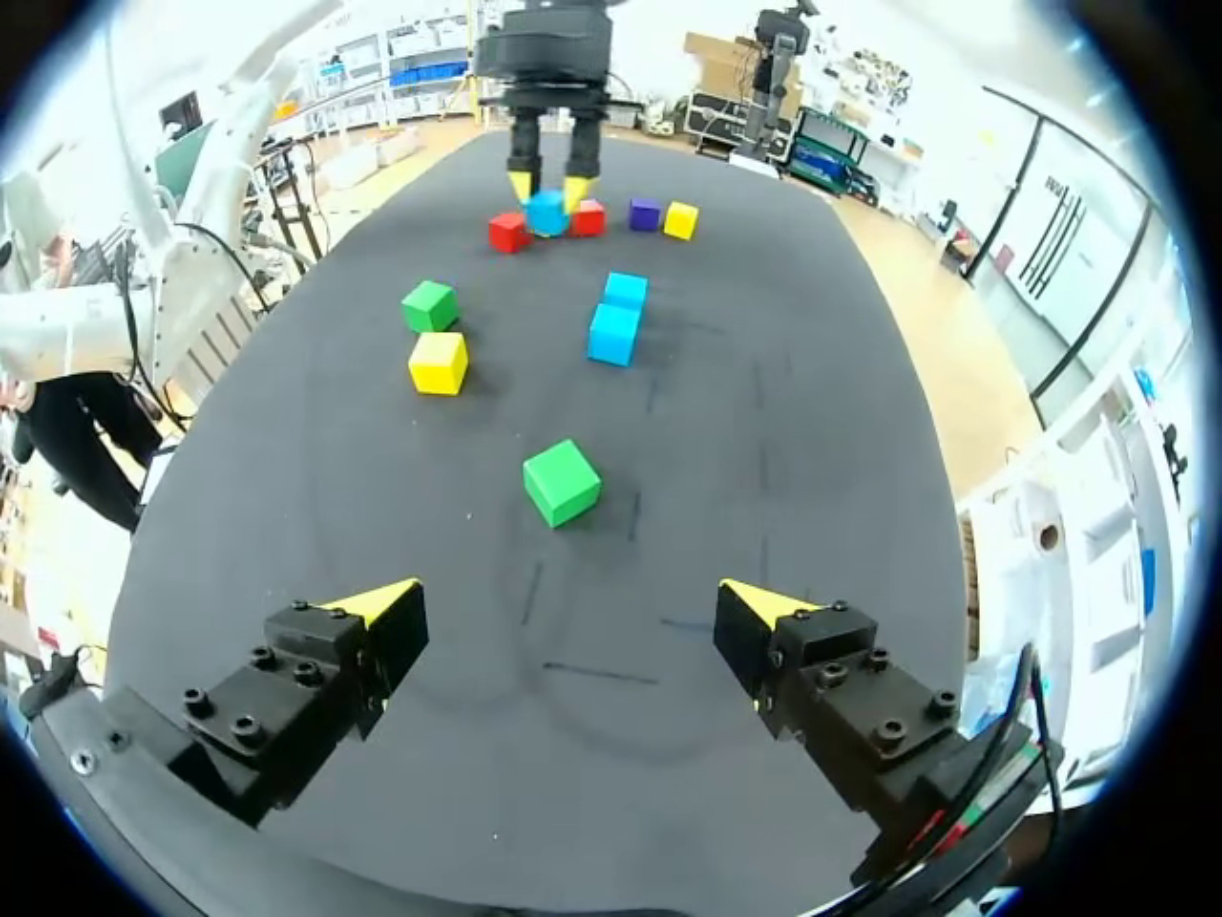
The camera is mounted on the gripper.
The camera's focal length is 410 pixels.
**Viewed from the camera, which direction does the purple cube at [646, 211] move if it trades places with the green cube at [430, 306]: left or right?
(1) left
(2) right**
1

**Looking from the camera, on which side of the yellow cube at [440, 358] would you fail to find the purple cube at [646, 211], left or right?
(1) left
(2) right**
1

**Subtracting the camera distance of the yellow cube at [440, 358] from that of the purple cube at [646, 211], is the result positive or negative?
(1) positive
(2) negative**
1

